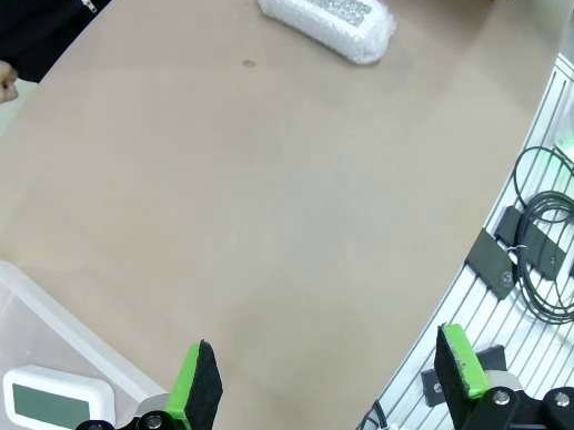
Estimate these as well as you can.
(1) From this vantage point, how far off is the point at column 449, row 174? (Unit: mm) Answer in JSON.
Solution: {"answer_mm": 472}
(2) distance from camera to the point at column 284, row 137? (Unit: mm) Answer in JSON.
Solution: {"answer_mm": 469}
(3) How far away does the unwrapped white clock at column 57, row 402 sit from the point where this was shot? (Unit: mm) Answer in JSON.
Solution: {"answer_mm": 362}
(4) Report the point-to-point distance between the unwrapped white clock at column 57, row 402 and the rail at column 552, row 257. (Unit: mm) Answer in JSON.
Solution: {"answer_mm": 777}
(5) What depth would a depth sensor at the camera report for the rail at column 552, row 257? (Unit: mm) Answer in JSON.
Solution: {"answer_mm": 600}
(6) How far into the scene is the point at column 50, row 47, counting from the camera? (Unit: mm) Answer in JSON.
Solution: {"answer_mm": 535}
